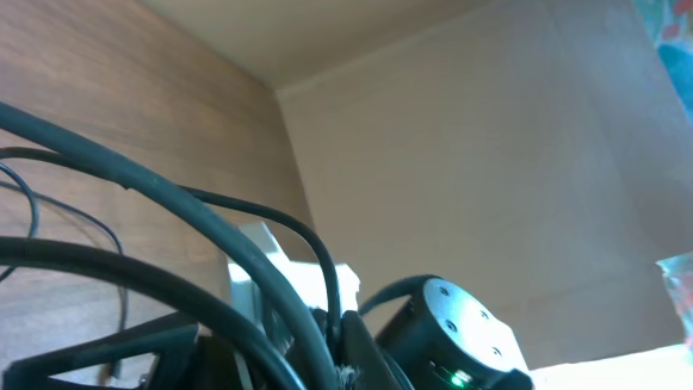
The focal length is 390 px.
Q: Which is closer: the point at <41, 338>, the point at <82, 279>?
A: The point at <41, 338>.
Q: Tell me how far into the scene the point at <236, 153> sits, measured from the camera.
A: 67.8 centimetres.
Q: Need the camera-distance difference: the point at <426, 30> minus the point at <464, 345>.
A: 71.0 centimetres.
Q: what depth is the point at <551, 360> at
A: 80.1 centimetres.
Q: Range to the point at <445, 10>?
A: 85.0 centimetres.
